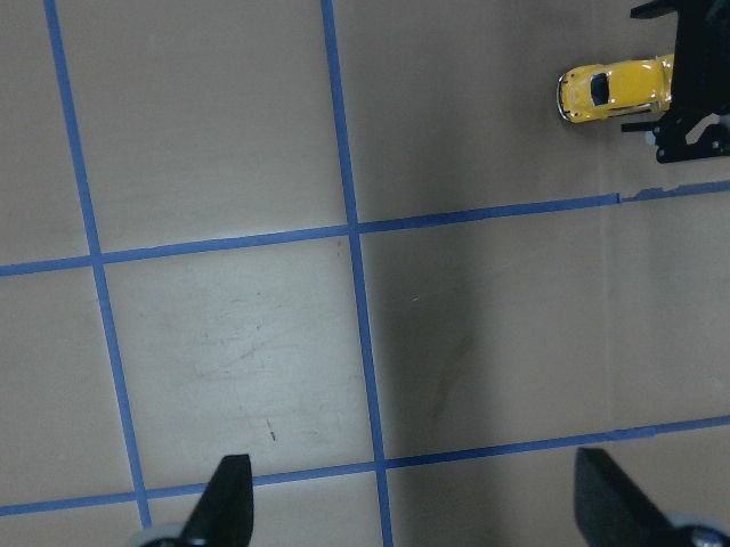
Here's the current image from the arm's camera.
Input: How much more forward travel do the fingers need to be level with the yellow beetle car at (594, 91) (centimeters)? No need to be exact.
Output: Roughly 32 centimeters
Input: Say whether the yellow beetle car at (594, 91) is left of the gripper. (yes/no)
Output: No
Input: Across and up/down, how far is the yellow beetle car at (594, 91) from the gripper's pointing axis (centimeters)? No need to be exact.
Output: Right: 18 centimeters; up: 18 centimeters
